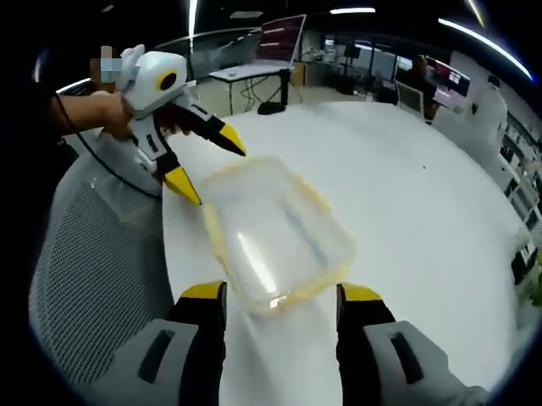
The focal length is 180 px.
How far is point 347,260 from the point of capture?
0.672ft

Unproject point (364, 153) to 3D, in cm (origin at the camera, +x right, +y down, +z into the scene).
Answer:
(20.0, -12.1, 37.1)

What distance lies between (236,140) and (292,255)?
0.531ft

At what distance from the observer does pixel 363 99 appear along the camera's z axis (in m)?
3.40

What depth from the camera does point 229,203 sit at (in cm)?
26.9

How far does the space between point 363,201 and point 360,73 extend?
15.874 ft

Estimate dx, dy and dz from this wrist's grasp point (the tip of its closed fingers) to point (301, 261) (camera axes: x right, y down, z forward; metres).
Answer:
(0.016, 0.013, 0.080)

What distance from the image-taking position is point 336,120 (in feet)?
1.66

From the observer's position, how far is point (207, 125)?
19.9 centimetres

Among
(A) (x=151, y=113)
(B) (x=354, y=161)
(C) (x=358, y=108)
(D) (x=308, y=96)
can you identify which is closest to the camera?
(A) (x=151, y=113)

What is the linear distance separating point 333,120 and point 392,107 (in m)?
0.60

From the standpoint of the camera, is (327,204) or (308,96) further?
(308,96)

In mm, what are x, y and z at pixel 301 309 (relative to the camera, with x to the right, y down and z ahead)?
(24, 112, 169)

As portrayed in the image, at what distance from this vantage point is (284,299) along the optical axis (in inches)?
6.96

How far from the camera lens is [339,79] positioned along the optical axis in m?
3.71

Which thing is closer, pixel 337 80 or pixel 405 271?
pixel 405 271

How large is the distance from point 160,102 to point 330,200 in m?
0.27

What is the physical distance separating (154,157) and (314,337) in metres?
0.25

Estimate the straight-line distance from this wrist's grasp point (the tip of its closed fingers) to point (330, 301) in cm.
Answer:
8.3

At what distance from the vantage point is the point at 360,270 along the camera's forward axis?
19.5 centimetres

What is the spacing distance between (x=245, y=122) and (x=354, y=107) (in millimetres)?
478

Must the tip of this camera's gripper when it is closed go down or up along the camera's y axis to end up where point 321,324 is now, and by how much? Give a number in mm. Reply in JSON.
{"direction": "down", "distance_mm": 71}

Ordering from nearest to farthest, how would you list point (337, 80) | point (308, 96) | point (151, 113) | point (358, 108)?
1. point (151, 113)
2. point (358, 108)
3. point (308, 96)
4. point (337, 80)

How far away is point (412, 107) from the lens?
54.62 inches

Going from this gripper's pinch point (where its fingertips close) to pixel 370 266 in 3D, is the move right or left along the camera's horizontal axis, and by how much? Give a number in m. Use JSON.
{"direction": "right", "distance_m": 0.106}

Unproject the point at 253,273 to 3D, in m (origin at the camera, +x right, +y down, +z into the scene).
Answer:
(-0.029, 0.080, 0.198)

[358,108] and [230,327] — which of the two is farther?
[358,108]
